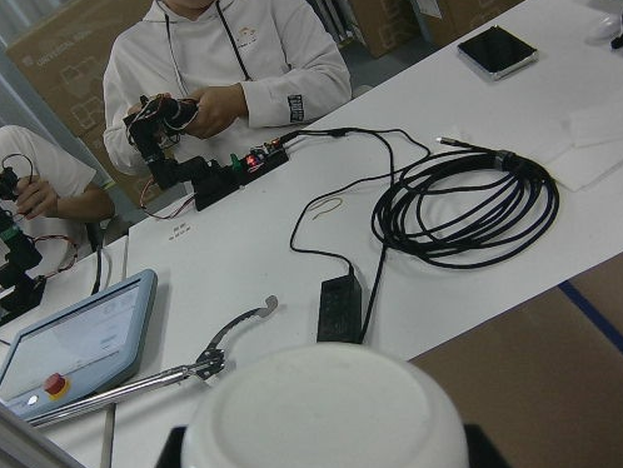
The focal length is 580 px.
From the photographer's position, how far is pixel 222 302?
0.85m

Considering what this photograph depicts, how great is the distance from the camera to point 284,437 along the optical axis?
114 mm

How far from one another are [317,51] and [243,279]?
0.70 metres

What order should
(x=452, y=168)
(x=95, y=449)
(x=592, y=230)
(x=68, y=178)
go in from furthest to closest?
(x=68, y=178)
(x=452, y=168)
(x=95, y=449)
(x=592, y=230)

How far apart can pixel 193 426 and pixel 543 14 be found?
1.09 meters

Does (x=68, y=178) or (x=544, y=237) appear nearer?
(x=544, y=237)

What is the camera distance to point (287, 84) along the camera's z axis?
127.5 cm

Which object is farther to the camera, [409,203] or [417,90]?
[417,90]

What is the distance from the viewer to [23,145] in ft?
4.48

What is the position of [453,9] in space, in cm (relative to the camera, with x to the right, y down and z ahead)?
(59.5, -94.4, 249.3)

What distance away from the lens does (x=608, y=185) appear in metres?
0.69

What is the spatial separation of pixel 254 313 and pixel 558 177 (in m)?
0.42

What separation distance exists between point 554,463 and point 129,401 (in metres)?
0.56

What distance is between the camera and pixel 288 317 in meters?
0.76

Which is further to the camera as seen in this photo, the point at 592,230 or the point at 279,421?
the point at 592,230

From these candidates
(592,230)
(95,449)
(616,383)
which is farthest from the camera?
(95,449)

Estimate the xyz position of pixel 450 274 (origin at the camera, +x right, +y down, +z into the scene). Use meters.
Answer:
(0.163, 0.048, 0.692)

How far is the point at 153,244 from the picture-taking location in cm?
106.8

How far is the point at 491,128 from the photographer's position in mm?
864

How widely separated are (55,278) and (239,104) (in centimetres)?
52.5

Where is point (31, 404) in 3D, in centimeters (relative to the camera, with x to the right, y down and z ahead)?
(-40.0, 24.5, 81.0)

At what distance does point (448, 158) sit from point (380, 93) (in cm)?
29.8

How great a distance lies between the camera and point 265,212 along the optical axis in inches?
38.41
